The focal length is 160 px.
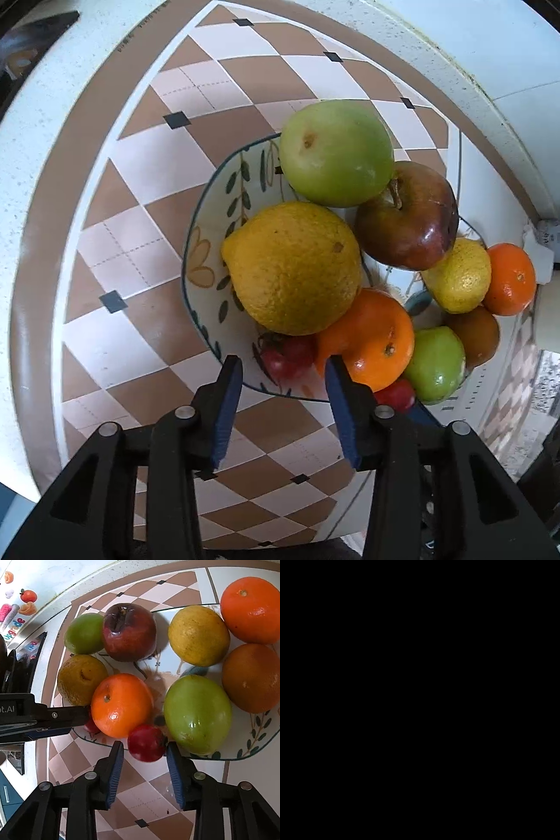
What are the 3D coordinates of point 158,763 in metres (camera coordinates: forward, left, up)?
(0.158, -0.020, -0.068)

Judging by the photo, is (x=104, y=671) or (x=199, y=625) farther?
(x=104, y=671)

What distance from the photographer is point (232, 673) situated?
9.5 cm

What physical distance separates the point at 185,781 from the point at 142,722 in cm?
7.2

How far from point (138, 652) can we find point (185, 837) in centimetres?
21.2

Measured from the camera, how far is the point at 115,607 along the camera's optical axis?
0.448 ft

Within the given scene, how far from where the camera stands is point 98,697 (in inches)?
5.48

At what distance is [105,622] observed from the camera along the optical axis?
0.14 m

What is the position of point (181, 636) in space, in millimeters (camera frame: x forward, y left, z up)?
(117, -33, 51)

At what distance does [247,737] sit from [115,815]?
0.18 metres

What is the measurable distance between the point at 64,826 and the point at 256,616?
404 mm

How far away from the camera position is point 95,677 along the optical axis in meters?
0.16

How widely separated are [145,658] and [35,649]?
0.39 meters

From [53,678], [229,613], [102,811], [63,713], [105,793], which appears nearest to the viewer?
[105,793]

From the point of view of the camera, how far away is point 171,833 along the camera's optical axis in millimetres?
130

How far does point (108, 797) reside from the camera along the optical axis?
64 millimetres

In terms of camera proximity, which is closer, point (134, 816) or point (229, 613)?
point (229, 613)

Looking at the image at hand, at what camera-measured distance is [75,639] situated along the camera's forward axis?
0.535ft

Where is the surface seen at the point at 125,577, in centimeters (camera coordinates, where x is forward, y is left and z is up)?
(26.0, 3.3, 26.0)

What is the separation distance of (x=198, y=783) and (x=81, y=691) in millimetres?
136

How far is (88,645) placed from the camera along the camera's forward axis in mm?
169

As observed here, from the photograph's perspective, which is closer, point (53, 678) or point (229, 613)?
point (229, 613)

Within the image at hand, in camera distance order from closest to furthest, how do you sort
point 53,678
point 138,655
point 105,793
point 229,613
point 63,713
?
1. point 105,793
2. point 229,613
3. point 63,713
4. point 138,655
5. point 53,678
